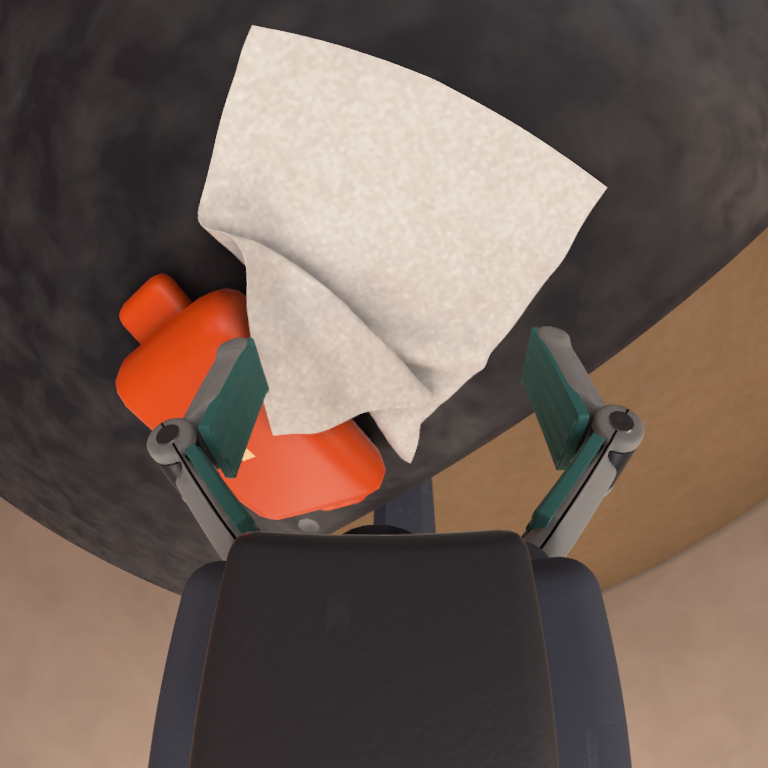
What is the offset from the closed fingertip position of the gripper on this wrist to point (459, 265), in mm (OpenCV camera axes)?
(39, -56, 68)

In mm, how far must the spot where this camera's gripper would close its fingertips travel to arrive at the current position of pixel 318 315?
84

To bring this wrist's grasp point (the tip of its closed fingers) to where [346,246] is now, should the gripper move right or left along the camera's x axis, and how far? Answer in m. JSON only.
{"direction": "left", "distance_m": 0.023}

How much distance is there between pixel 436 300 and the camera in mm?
218

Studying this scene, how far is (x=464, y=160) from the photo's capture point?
0.166m

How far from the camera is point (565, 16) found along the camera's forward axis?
10.9 centimetres

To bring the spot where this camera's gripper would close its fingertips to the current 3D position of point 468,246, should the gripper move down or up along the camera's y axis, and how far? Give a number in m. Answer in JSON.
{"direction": "up", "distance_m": 0.065}

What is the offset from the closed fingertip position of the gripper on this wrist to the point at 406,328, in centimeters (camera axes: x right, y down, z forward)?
(1.0, -2.4, 9.2)

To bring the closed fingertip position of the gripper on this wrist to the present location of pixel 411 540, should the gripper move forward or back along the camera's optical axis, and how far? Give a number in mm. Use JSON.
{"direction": "back", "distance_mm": 101}

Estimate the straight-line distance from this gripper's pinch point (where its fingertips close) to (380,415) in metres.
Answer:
0.136

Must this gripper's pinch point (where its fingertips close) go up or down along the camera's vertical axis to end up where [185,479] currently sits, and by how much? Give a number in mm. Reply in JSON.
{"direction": "down", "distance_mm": 35}

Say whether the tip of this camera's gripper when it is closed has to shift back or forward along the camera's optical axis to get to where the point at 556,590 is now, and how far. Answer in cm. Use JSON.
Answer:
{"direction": "back", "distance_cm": 8.8}

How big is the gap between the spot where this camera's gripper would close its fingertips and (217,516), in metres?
0.082

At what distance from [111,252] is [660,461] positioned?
158.5cm

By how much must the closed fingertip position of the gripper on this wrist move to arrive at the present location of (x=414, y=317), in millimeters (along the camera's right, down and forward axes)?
(15, -30, 90)

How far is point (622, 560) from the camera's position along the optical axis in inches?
70.25

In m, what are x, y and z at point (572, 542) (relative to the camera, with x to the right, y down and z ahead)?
(0.043, 0.036, 0.075)

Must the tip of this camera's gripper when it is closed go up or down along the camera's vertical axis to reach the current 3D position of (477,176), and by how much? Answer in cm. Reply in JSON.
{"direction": "up", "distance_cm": 9.5}

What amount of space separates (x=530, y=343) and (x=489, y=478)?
114.6 centimetres

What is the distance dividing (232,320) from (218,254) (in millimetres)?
46
